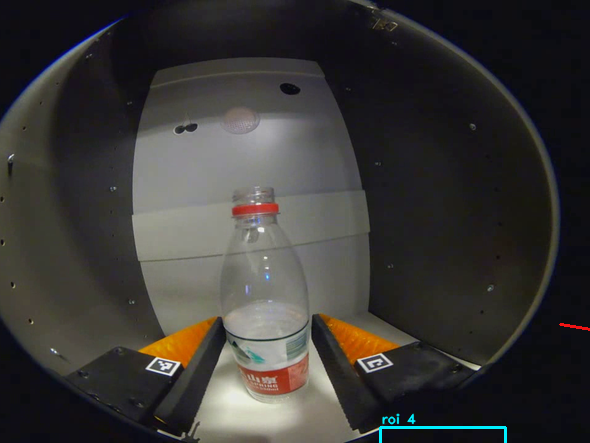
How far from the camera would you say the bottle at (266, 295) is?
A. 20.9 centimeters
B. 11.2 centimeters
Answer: B
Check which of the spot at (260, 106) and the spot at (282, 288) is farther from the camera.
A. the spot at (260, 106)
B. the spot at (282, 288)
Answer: A
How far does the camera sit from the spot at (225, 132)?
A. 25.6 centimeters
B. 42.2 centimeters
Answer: A
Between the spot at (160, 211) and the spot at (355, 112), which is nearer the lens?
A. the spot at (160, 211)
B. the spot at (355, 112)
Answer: A
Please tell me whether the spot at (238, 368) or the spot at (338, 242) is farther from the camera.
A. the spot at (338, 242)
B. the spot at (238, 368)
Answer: A
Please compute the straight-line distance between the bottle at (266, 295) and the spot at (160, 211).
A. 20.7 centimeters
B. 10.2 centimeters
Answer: A
